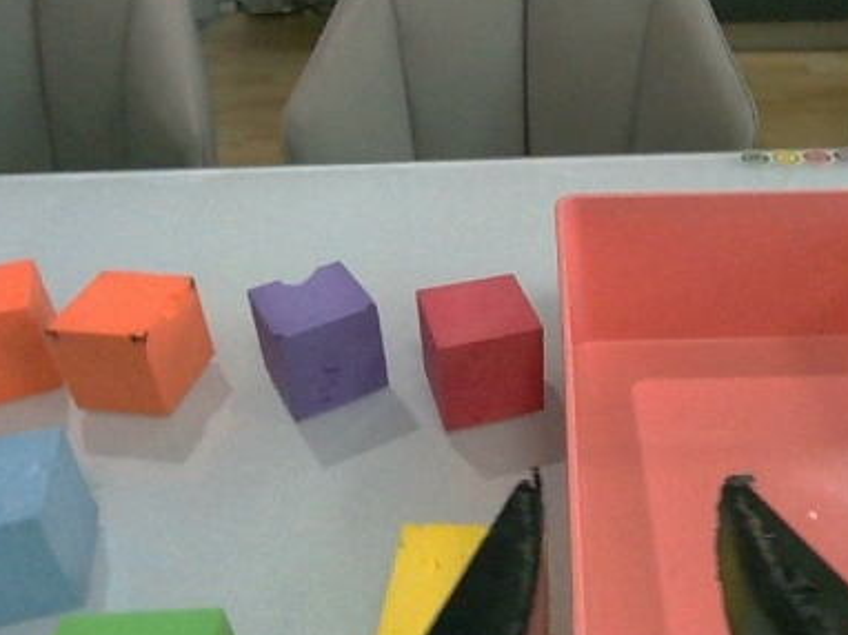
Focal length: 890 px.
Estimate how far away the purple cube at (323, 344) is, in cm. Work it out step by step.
Physical span ≈ 7.5 cm
Opposite edges: (304, 281), (341, 402)
Span in the image = √((341 - 304)² + (402 - 281)²) = 127 px
Depth = focal length · physical span / span in the image = 890 · 7.5 / 127 = 52.6 cm
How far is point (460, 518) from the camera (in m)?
0.46
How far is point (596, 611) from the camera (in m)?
0.40
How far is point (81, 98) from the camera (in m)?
0.98
